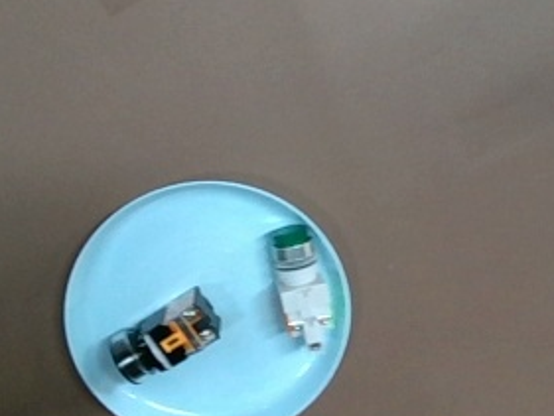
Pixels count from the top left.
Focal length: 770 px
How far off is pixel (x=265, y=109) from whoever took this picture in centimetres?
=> 49 centimetres
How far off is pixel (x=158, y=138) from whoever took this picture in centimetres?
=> 49 centimetres
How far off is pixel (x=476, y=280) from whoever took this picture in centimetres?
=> 53 centimetres
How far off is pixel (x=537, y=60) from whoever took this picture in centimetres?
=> 49 centimetres
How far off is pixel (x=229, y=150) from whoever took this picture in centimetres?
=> 49 centimetres
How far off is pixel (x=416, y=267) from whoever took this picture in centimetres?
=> 52 centimetres
